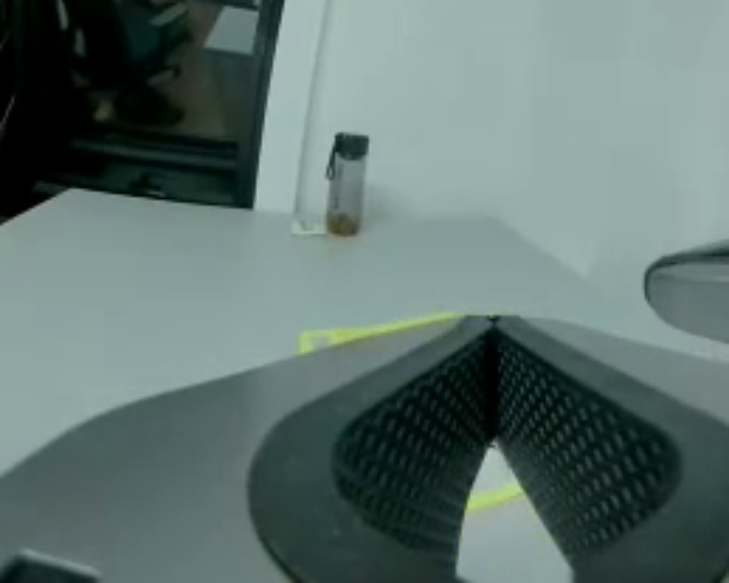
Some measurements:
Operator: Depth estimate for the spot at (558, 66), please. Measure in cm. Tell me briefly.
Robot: The depth at the spot at (558, 66) is 76.4 cm.
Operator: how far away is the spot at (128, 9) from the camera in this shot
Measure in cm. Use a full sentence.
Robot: The spot at (128, 9) appears at a camera distance of 108.0 cm.
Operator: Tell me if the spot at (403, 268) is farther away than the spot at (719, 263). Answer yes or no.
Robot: Yes.
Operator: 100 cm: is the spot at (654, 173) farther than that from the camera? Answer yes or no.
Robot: No.
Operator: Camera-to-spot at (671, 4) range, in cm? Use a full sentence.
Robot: In camera coordinates, the spot at (671, 4) has a depth of 50.4 cm.
